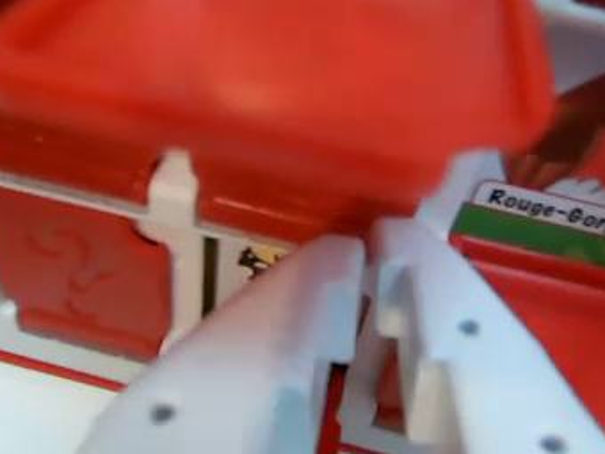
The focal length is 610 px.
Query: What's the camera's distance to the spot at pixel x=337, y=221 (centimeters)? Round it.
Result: 8 centimeters
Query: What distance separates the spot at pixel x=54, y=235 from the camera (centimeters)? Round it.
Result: 9 centimeters
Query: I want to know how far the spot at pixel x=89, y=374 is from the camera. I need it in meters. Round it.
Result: 0.12 meters
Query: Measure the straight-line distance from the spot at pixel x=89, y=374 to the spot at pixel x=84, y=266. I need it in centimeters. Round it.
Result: 3 centimeters
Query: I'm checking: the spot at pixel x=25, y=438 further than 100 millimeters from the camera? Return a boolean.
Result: true
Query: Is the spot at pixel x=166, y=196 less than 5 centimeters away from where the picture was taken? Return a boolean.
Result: false
